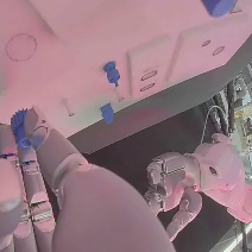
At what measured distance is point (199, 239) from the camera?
125.2 cm

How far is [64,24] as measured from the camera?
3.66 inches

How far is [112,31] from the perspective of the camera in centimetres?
13.5

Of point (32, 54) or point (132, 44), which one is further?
point (132, 44)

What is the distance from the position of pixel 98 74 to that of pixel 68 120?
0.378 ft

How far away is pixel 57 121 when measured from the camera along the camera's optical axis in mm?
250

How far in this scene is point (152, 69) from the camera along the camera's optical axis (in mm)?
219

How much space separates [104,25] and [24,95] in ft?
0.319

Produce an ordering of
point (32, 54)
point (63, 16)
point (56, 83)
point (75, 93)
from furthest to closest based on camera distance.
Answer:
point (75, 93) > point (56, 83) > point (32, 54) > point (63, 16)

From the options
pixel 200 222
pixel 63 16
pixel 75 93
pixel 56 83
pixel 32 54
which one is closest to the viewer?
pixel 63 16

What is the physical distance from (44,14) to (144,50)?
116 millimetres

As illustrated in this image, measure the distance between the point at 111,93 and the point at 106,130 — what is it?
0.222m

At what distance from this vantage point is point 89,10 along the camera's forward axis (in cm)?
9.8

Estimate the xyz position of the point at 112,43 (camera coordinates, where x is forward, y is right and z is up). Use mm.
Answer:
(150, -10, 63)

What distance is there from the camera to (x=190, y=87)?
0.401 m

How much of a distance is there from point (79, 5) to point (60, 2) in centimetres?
1.3

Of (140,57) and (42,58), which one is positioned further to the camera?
(140,57)

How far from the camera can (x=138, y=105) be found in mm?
372

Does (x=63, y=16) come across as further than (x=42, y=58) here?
No

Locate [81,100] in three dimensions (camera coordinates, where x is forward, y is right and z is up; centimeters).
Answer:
(22.7, -6.2, 3.1)

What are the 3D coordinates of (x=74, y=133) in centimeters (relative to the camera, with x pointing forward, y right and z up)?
(35.7, -11.7, -1.2)

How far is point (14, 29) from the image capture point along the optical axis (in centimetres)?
8.2

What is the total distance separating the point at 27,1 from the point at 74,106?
0.163 meters
